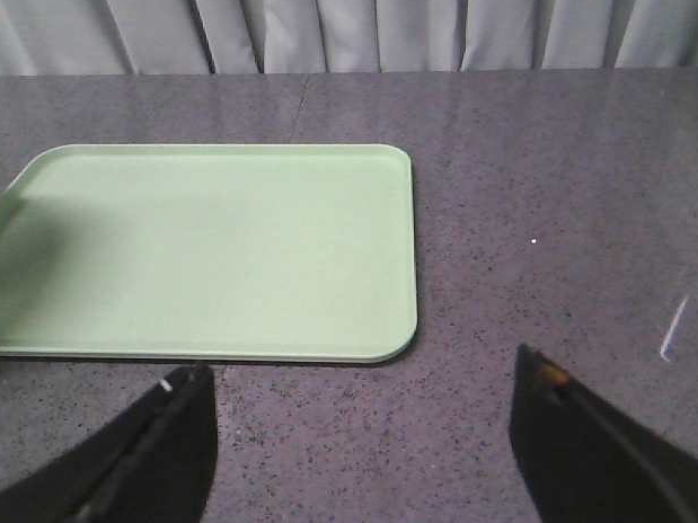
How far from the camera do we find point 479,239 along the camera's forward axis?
46.1 cm

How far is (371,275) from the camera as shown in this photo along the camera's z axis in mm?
430

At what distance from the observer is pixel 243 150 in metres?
0.56

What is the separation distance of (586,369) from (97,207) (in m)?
0.43

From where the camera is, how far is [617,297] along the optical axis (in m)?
0.41

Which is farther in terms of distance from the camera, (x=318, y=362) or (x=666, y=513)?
(x=318, y=362)

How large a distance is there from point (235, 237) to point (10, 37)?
0.51 m

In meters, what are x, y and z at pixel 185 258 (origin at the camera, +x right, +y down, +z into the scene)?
(-0.132, -0.002, 0.449)

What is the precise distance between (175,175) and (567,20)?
485 mm

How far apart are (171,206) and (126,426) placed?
43.9 cm

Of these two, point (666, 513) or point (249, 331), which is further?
point (249, 331)

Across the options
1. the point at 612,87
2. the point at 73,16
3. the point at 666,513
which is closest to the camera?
the point at 666,513

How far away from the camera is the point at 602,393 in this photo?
1.142 ft

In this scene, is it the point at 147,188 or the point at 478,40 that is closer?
the point at 147,188

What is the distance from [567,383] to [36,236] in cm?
49.4

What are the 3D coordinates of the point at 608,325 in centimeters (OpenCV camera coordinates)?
(17.9, 4.4, 38.8)

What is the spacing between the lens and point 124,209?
1.653ft

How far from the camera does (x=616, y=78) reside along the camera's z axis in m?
0.67

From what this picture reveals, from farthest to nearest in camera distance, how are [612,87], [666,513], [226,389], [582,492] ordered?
[612,87], [226,389], [582,492], [666,513]

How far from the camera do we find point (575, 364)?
365mm

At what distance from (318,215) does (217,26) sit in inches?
13.76

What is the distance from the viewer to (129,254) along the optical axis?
45.6cm

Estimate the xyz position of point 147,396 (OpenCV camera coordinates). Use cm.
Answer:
(-3.5, 2.3, 9.8)
